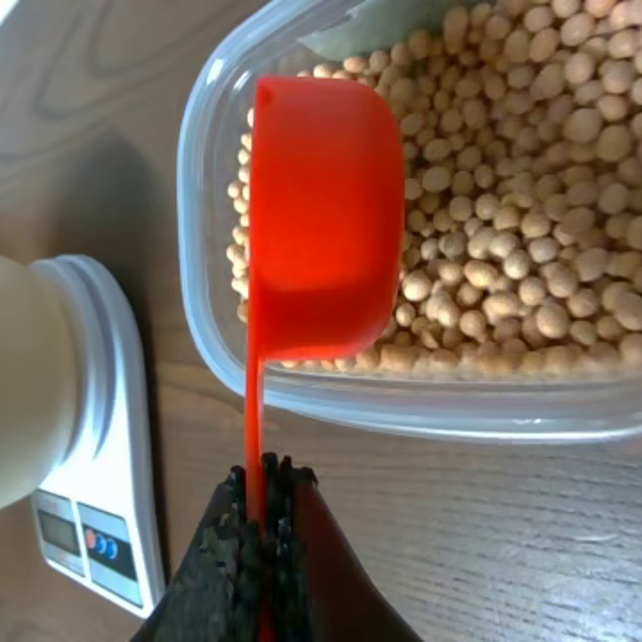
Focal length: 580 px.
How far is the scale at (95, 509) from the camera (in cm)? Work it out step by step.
Actual span ≈ 21.8 cm
Edges: (72, 255), (102, 594)
Apparent span = sqrt((102 - 72)^2 + (594 - 255)^2) = 340 px
Distance from the camera = focal length * actual span / apparent span = 580 * 21.8 / 340 = 37.2 cm
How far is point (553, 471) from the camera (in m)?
0.18
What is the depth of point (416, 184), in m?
0.15
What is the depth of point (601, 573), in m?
0.17
